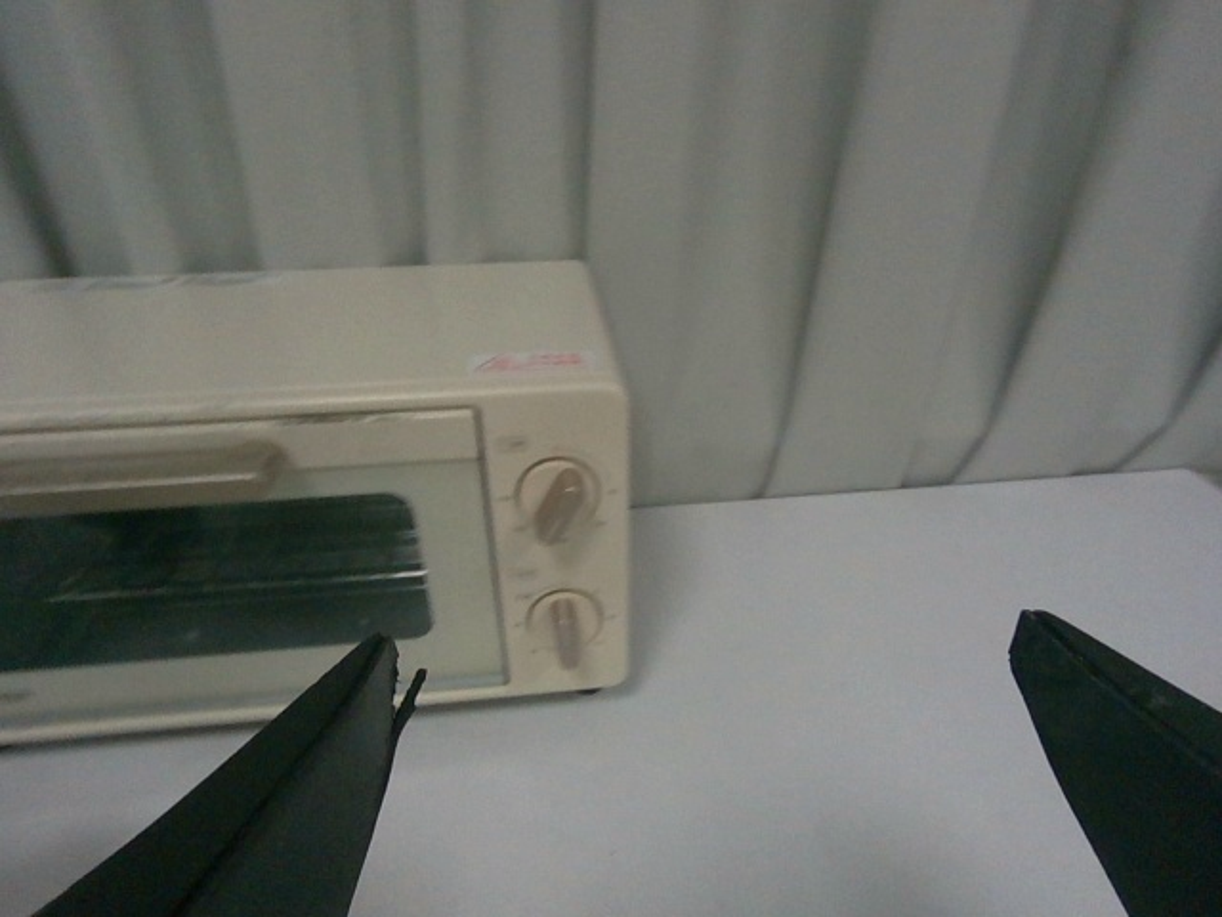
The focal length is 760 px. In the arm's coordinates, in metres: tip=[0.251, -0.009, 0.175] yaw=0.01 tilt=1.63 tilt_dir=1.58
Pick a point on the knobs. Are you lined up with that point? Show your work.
Knobs: pixel (560, 501)
Going straight down, the gripper lands: below the image
Offset right in the image ≈ -0.030 m
Offset up in the image ≈ 0.210 m
Image right, in the arm's axes = (cos(yaw), sin(yaw)) = (cos(0.01), sin(0.01)) = (1.000, 0.010)
Image up, in the arm's axes = (-sin(yaw), cos(yaw)) = (-0.010, 1.000)
Move = offset right × image right + offset up × image up = -0.030 × (1.000, 0.010) + 0.210 × (-0.010, 1.000) = (-0.032, 0.210) m
Goal = tip + move = (0.251, -0.009) + (-0.032, 0.210) = (0.219, 0.201) m
Distance to move = √((-0.032)² + 0.210²) = 0.212 m
Lined up (within 0.02 m)? 0.212 ≥ 0.02, so no
